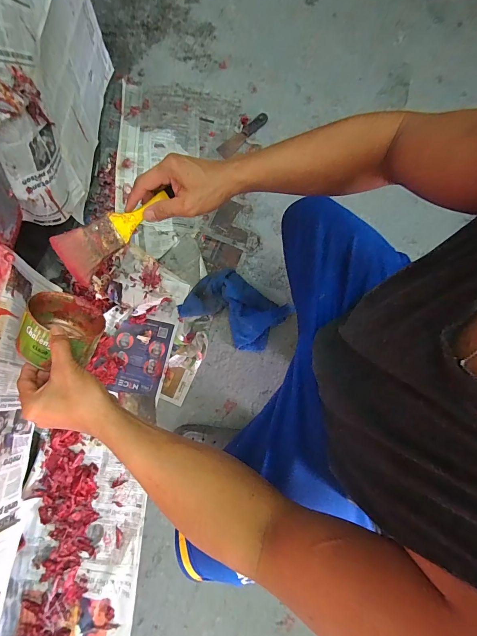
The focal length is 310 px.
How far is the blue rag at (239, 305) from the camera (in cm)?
83.0
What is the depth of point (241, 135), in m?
0.980
